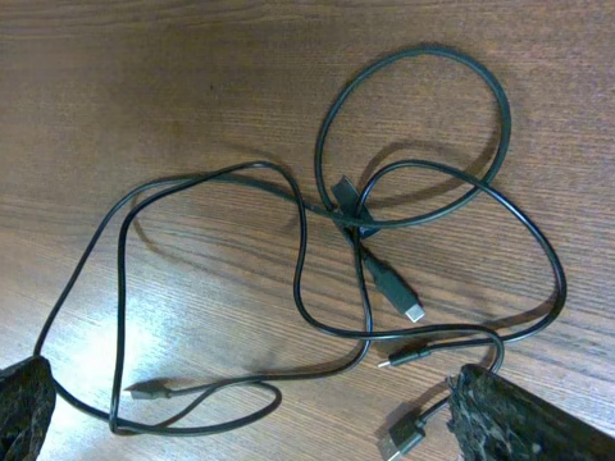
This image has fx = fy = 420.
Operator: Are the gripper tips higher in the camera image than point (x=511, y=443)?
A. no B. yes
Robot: B
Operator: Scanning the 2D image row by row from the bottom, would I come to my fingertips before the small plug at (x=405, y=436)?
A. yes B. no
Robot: B
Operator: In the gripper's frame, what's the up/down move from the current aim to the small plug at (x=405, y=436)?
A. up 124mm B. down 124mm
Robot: B
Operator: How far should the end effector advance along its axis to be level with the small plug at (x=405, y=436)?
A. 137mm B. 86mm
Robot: B
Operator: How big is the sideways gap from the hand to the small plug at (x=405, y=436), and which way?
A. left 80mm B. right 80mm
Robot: B
